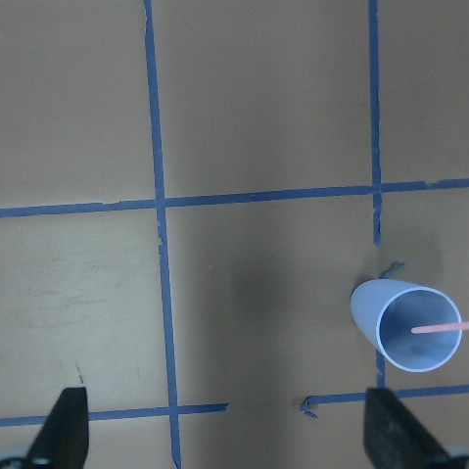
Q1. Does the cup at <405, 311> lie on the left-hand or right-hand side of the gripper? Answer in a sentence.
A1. Relative to the gripper, the cup at <405, 311> is on the right.

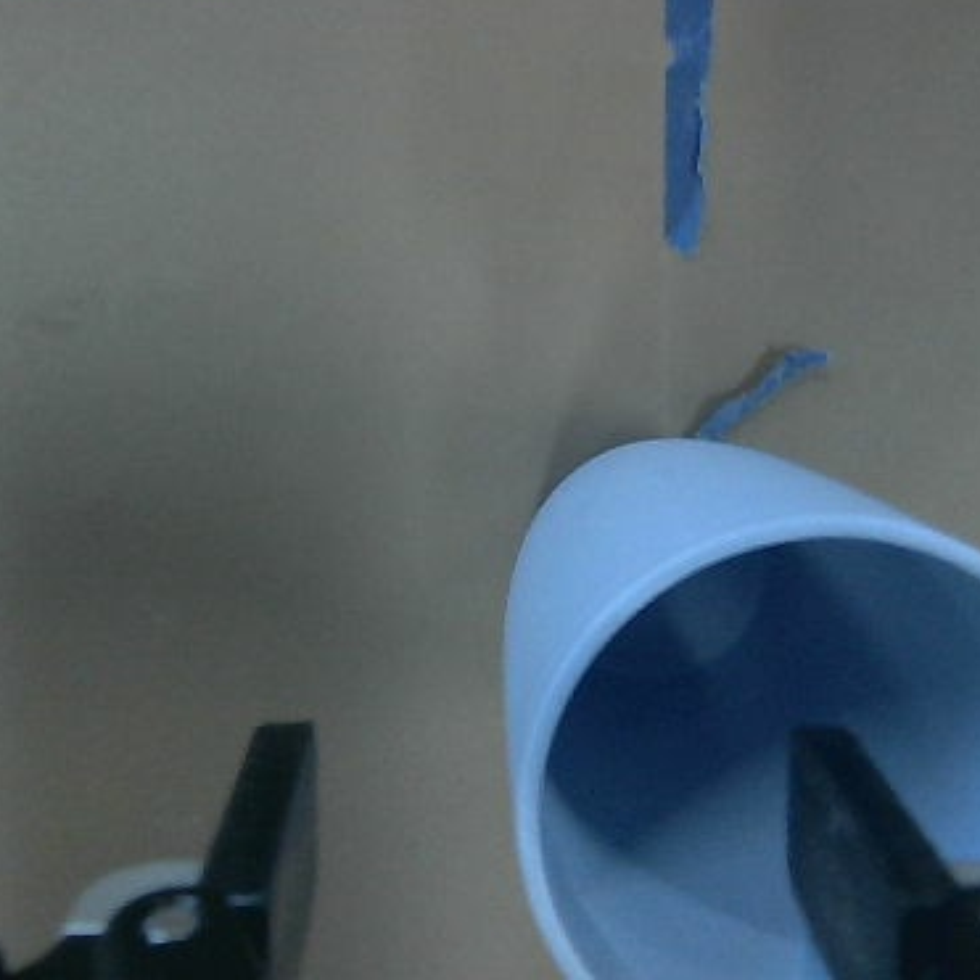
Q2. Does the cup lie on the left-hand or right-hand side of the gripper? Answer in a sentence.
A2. Relative to the gripper, the cup is on the right.

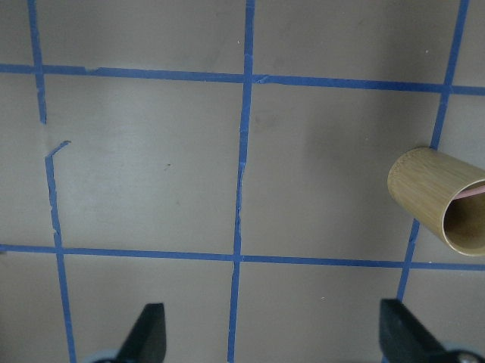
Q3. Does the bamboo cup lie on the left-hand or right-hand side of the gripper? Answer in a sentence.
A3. Relative to the gripper, the bamboo cup is on the right.

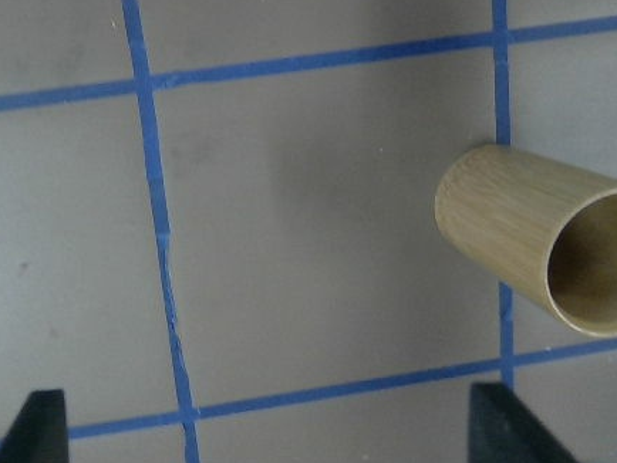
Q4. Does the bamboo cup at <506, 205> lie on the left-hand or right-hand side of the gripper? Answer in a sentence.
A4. Relative to the gripper, the bamboo cup is on the right.

